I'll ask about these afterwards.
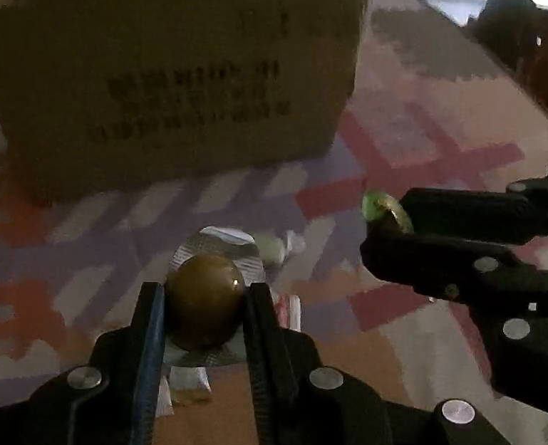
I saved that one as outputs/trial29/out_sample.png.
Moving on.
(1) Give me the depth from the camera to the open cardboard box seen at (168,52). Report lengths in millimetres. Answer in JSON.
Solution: {"estimate_mm": 216}
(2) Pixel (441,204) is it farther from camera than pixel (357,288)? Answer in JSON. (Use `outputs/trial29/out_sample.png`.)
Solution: {"estimate": false}
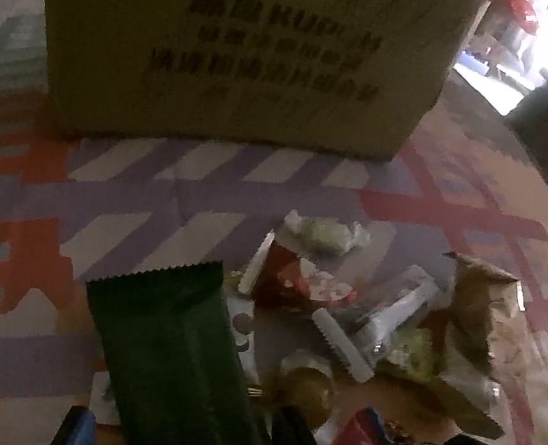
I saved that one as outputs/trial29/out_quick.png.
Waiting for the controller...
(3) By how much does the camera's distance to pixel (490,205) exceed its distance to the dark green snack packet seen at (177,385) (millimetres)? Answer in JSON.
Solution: {"estimate_mm": 201}
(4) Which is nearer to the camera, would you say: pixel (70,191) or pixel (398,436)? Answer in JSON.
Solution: {"estimate": "pixel (398,436)"}
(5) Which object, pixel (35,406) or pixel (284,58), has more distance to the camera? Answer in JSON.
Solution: {"estimate": "pixel (284,58)"}
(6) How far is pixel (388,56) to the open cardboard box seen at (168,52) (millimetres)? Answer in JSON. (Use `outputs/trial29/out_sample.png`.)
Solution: {"estimate_mm": 327}
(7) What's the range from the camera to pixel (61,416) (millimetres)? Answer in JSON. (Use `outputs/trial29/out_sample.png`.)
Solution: {"estimate_mm": 63}
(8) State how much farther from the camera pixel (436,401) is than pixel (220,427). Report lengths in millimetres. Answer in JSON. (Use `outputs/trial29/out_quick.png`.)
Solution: {"estimate_mm": 55}
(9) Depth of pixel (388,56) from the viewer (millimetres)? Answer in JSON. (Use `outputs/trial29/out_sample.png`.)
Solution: {"estimate_mm": 464}
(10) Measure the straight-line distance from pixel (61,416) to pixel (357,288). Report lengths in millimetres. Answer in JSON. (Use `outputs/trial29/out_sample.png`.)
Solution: {"estimate_mm": 232}
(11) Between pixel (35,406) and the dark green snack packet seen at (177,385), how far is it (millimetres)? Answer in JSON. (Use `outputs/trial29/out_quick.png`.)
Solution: {"estimate_mm": 56}
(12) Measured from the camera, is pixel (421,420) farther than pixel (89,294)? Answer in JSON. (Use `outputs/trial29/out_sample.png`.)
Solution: {"estimate": false}
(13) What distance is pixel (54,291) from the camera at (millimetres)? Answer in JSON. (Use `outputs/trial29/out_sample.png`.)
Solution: {"estimate_mm": 238}
